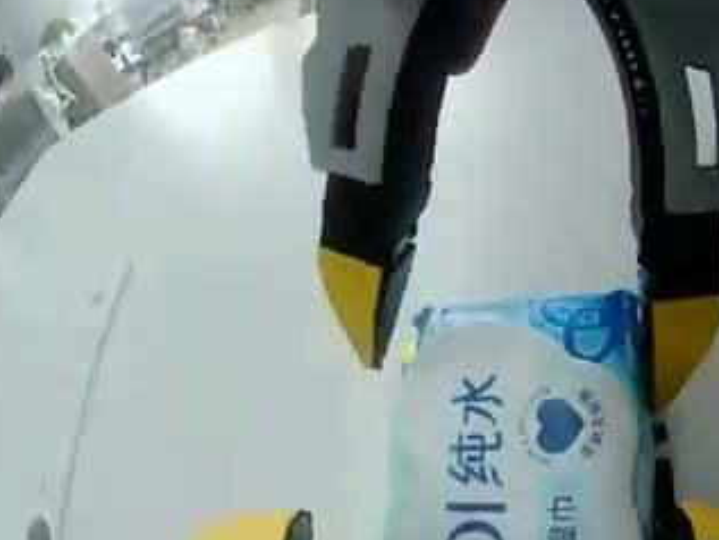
Q1. which one closer to camera, the spot at pixel (164, 375) or the spot at pixel (373, 334)?
1) the spot at pixel (373, 334)
2) the spot at pixel (164, 375)
A1. 1) the spot at pixel (373, 334)

Q2. am i right that the spot at pixel (398, 71) is further from camera than the spot at pixel (282, 441)
1) No
2) Yes
A2. 1) No

Q3. Can you tell how far the spot at pixel (595, 264) is from the camera?
1) 0.220 m
2) 0.319 m
A3. 1) 0.220 m

